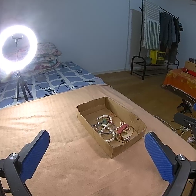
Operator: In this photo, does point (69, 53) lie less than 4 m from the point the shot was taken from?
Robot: Yes
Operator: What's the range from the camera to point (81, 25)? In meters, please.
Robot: About 1.565 m
